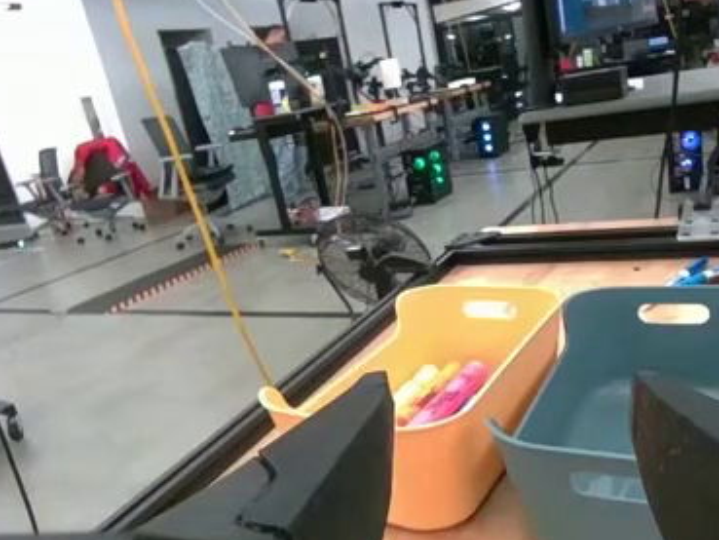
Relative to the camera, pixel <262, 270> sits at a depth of 3.70 metres.
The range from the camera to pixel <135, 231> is 4.95 metres.
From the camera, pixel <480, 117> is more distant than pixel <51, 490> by 2.58 metres.
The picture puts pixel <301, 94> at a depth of 4.03 metres.
